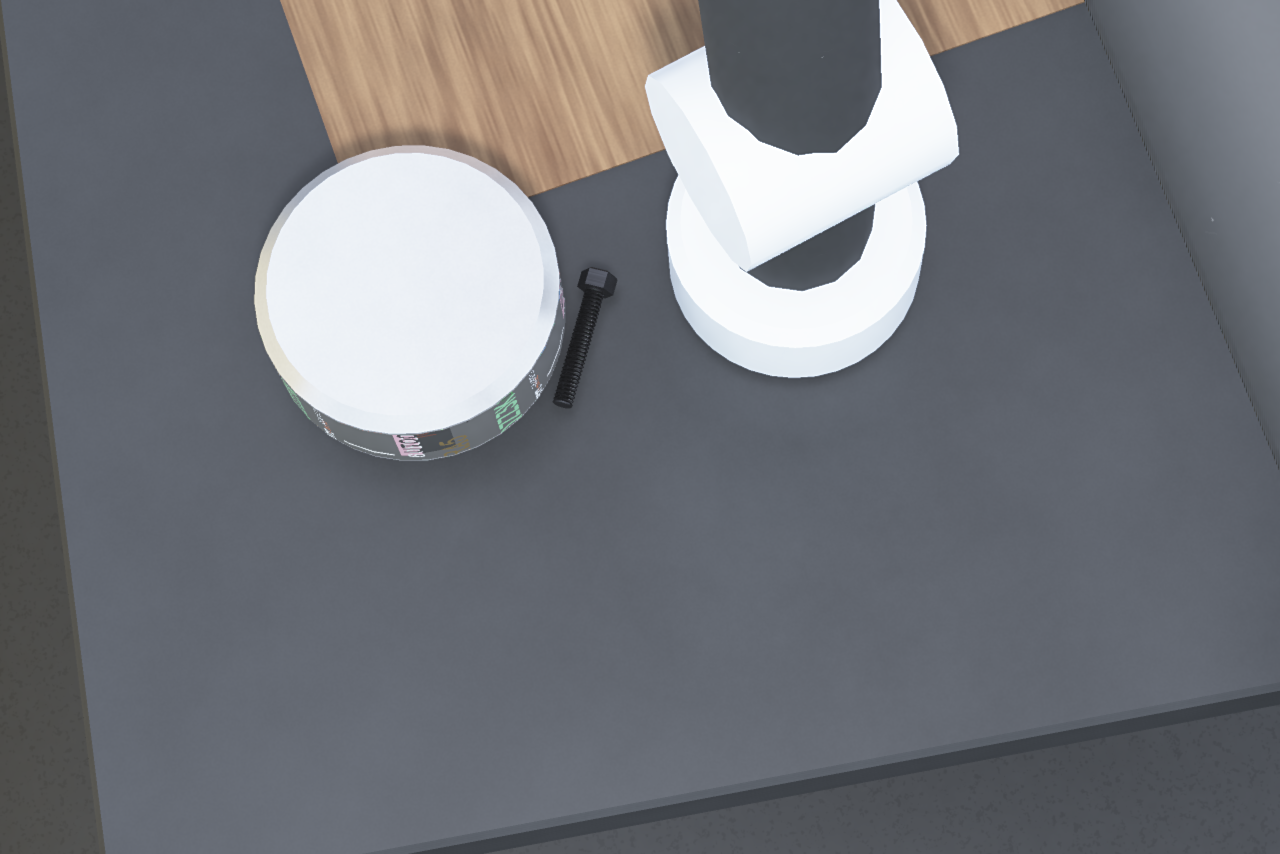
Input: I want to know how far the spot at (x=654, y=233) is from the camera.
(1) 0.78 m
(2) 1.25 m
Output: 1
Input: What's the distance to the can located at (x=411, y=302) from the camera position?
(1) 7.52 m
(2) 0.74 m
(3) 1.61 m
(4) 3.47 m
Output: 2
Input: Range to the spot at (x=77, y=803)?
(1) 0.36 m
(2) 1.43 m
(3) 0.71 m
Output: 2
